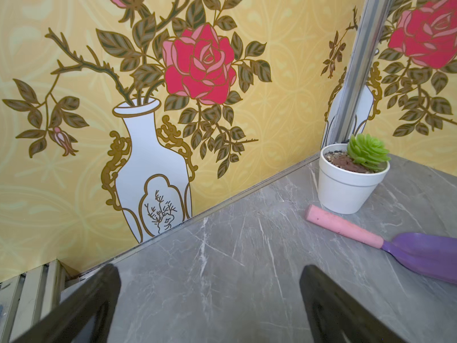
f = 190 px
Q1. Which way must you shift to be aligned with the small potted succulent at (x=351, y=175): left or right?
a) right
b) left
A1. a)

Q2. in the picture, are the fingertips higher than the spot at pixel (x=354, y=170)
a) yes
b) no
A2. b)

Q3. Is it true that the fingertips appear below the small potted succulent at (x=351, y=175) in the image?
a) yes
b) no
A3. a)

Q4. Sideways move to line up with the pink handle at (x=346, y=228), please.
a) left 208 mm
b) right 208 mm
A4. b)

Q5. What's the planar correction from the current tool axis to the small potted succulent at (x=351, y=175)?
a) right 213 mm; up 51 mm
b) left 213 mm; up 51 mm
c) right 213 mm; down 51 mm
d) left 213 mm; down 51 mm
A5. c)

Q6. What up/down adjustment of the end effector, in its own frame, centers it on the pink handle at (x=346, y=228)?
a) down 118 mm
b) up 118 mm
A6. a)

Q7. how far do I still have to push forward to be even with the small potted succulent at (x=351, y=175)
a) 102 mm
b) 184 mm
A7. b)

